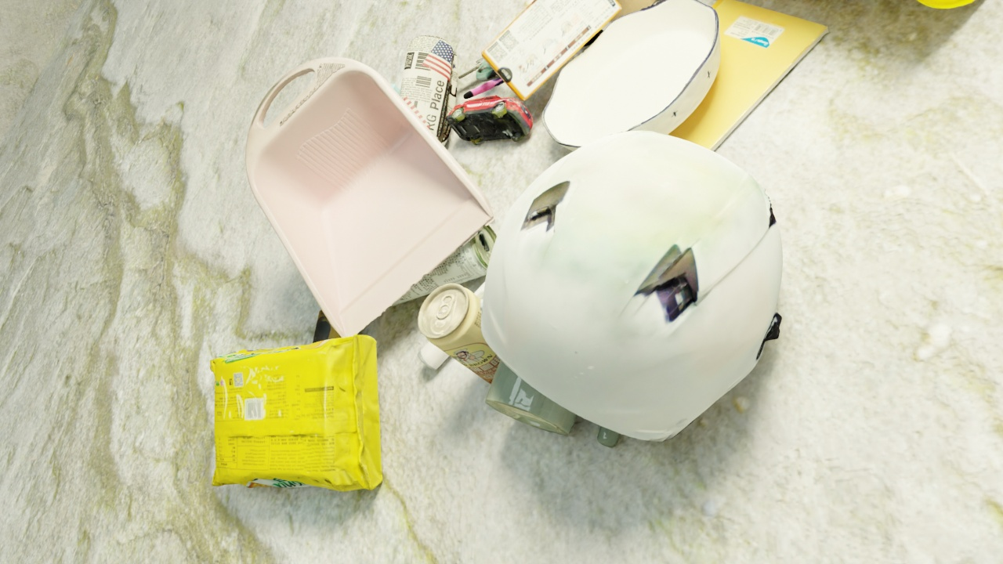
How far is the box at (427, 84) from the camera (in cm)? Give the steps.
Edge pixels: (443, 39), (431, 132)
True size ≈ 12.3 cm
Size in the image = sqrt((443 - 431)^2 + (132 - 39)^2) = 94 px
Focal length ≈ 720 px
Depth = focal length * true size / size in the image = 720 * 12.3 / 94 = 94.2 cm
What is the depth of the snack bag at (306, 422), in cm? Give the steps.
Edge pixels: (214, 412), (380, 412)
True size ≈ 17.7 cm
Size in the image = 380 - 214 = 166 px
Depth = focal length * true size / size in the image = 720 * 17.7 / 166 = 76.8 cm
